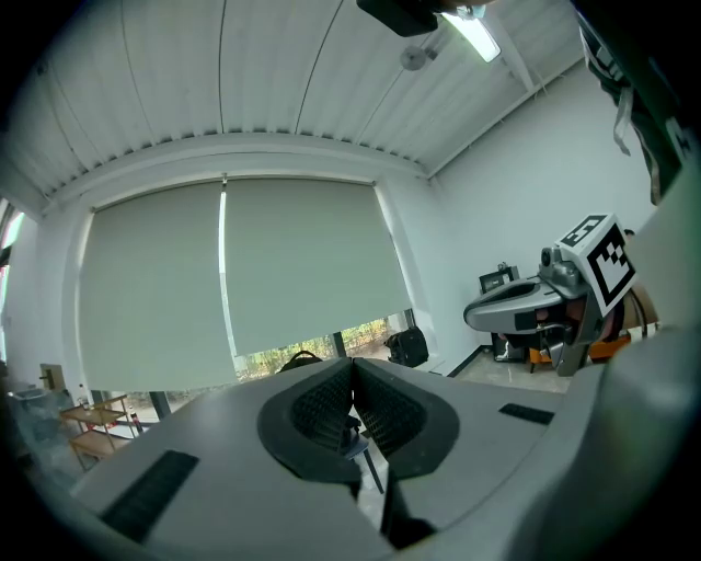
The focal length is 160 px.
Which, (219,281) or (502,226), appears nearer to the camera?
(219,281)

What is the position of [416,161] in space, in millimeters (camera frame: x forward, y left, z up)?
(2460, -1125, 2003)

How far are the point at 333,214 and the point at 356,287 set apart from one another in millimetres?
898

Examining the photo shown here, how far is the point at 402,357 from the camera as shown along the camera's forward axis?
5.226 ft

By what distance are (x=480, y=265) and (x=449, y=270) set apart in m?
0.538

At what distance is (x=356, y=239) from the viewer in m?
1.901

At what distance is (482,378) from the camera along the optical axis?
4.786 ft

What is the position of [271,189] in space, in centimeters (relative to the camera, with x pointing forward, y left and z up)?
(162.1, 91.2, 97.2)

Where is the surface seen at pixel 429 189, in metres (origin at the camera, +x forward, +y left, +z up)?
(2.624, -1.391, 1.562)

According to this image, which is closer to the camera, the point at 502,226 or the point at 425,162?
the point at 502,226

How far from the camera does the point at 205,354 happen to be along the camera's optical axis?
999mm

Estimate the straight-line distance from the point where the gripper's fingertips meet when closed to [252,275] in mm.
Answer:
1520

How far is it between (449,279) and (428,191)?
1.619 metres

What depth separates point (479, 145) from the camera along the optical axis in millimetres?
1757

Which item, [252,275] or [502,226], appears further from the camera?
[502,226]

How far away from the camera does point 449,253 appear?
2.292m

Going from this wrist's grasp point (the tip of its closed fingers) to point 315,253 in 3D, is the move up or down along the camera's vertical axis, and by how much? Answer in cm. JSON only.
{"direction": "up", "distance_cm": 27.7}

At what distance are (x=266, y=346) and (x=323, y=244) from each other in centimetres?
111.6

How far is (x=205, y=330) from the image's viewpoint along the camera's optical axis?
41.43 inches

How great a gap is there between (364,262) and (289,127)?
70.99 inches

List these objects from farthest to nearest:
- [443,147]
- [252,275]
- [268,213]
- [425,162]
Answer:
[425,162] → [443,147] → [268,213] → [252,275]

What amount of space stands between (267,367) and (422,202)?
9.658 feet

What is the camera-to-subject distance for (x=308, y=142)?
5.219 feet

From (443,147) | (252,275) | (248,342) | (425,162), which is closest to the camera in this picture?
(248,342)

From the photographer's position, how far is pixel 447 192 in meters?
2.432

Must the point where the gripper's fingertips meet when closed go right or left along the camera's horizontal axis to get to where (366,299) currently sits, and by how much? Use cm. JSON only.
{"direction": "right", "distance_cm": 13.9}

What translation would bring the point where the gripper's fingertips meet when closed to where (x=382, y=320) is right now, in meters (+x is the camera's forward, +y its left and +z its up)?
(2.070, -0.402, -0.557)
